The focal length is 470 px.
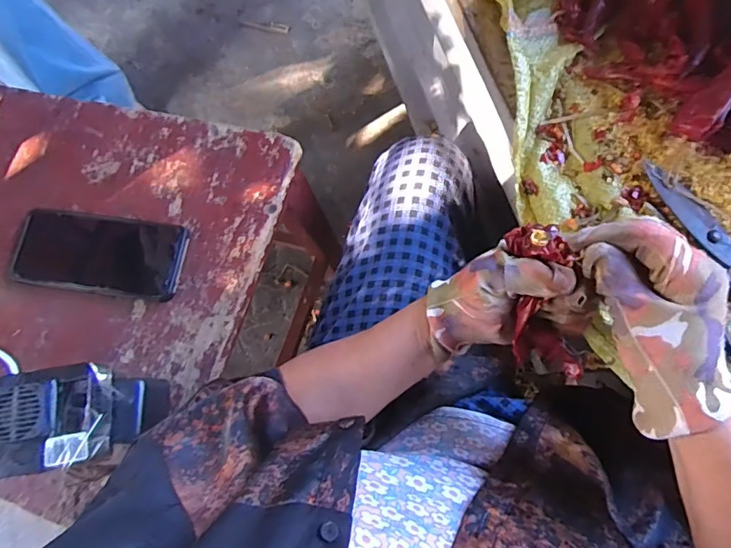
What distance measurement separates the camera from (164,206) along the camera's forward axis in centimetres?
51.5

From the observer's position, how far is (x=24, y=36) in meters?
0.994

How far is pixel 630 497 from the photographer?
0.408 meters

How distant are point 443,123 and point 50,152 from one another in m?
0.482

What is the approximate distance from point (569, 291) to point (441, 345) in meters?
0.108

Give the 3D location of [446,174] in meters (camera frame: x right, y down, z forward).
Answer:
(0.084, -0.102, 0.475)

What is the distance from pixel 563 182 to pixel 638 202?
6.2 centimetres

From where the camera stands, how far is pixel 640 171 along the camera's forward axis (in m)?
0.376

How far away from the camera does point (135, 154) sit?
1.777 feet

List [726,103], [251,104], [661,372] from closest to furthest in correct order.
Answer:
[661,372] → [726,103] → [251,104]

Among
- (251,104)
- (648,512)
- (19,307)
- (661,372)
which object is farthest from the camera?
(251,104)

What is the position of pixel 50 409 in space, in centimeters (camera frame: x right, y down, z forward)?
(-23.7, 10.3, 37.7)

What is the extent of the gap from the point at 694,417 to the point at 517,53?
31.6 centimetres

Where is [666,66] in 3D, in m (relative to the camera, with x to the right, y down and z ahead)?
(0.259, -0.178, 0.382)

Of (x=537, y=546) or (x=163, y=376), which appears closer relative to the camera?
(x=537, y=546)

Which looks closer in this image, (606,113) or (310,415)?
(310,415)

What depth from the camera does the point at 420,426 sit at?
0.396 metres

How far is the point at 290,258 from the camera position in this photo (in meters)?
1.016

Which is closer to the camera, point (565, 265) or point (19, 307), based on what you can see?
point (565, 265)

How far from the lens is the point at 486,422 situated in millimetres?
401

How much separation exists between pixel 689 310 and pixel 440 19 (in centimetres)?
47.0

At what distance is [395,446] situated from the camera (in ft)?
1.258

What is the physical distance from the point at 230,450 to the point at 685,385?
266 mm
